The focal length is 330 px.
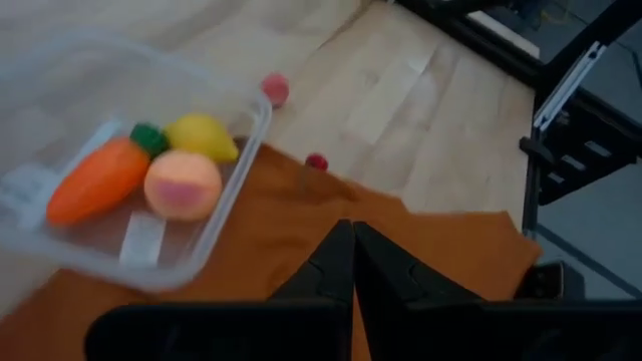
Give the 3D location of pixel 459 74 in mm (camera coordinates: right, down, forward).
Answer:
(224, -178, 528)

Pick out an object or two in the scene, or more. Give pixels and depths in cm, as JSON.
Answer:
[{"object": "orange ball", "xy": [184, 185], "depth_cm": 22.5}, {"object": "carrot", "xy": [97, 178], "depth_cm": 21.8}, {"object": "lemon", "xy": [203, 137], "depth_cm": 25.9}]

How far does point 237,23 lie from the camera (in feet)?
1.35

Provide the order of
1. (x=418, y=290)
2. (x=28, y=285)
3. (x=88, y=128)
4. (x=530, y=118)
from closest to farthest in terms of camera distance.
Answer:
(x=418, y=290)
(x=28, y=285)
(x=88, y=128)
(x=530, y=118)

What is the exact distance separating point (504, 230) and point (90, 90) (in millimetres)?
446

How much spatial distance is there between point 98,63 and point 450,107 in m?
0.43

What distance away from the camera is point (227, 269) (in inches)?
9.51

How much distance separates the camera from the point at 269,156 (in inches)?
11.64

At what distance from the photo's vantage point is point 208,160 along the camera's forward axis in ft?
0.82

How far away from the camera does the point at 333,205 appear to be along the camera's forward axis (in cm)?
29.7

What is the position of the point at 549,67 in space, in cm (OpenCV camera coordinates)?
(39.3, -20.1, 55.8)

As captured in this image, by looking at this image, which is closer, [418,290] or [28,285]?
[418,290]

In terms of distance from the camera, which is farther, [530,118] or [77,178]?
[530,118]

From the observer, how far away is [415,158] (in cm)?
39.1

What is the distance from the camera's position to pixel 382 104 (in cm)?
42.2

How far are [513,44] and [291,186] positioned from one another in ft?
1.85

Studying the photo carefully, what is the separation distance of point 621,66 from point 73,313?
429.4 cm

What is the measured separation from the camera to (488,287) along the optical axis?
12.12 inches
